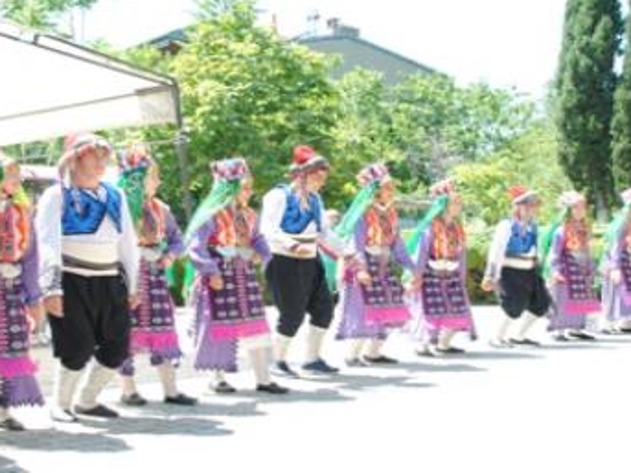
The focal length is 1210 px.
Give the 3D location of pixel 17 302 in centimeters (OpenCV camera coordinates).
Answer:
(-182, 41, 742)

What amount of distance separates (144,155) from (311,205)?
1708 mm

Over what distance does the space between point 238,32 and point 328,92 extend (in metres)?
2.42

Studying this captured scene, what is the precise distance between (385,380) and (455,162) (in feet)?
129

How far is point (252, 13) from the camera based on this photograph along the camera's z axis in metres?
27.5

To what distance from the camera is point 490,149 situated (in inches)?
2077

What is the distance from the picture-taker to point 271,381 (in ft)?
30.9

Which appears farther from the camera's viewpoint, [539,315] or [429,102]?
[429,102]

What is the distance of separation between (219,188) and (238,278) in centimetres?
72

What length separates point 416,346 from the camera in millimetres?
12047

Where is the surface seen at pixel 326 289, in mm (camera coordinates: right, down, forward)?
(95, 456, 10291)

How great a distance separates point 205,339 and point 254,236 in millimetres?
956

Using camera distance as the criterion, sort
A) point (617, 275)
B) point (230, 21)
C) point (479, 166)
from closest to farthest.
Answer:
point (617, 275) < point (230, 21) < point (479, 166)

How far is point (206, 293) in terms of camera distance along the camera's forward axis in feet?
29.9

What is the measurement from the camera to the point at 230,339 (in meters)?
9.11

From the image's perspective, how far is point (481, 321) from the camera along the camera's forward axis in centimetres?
1673

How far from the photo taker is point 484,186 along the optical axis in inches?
1344

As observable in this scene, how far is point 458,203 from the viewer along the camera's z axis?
12165 millimetres

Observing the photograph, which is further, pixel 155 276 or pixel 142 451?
pixel 155 276

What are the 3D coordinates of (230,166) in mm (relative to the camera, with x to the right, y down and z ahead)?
(-648, -535, 9279)

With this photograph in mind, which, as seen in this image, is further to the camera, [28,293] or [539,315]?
[539,315]

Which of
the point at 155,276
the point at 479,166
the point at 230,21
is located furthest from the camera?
the point at 479,166

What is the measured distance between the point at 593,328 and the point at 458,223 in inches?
122
